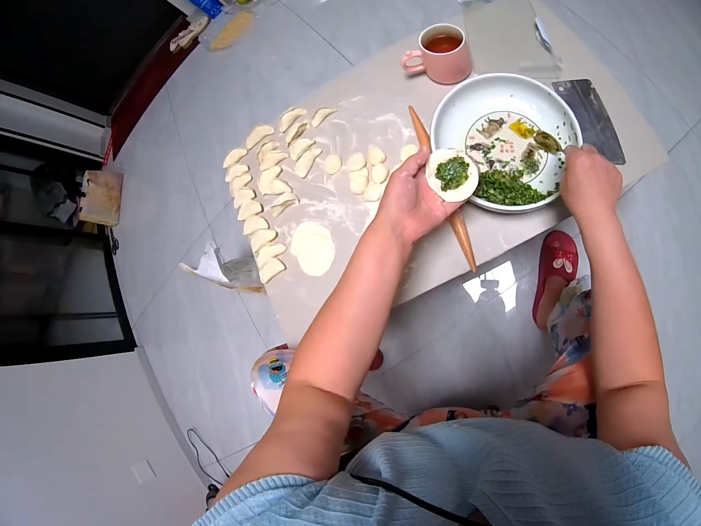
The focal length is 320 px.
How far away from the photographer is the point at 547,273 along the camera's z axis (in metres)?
0.69

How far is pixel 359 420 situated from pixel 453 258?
0.32 metres

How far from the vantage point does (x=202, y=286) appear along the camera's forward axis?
3.825 ft

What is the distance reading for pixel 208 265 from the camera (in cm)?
80.8

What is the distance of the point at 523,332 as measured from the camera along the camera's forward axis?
75.1cm

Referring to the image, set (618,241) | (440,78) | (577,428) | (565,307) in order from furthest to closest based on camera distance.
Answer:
1. (565,307)
2. (440,78)
3. (577,428)
4. (618,241)

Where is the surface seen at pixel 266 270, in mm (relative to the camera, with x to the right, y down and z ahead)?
(-168, 14, 630)

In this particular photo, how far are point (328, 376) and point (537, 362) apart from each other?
2.242 ft

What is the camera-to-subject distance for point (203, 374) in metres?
1.20

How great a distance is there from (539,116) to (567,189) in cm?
22.7

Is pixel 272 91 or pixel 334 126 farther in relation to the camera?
pixel 272 91

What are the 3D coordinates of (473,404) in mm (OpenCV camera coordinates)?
(337, 401, 801)

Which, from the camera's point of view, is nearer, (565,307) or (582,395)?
(582,395)

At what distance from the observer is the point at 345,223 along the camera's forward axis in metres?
0.58

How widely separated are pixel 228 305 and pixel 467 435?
992 mm

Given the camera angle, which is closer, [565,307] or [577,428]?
[577,428]

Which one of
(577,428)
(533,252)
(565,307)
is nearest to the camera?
(577,428)

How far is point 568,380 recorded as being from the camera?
0.36m

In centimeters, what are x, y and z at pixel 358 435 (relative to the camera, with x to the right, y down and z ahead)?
(0.6, 29.6, 50.0)

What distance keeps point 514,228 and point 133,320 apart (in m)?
1.79

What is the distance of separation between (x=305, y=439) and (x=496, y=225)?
408mm

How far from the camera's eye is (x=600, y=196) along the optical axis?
0.28 metres

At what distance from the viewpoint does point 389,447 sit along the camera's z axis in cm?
30.0
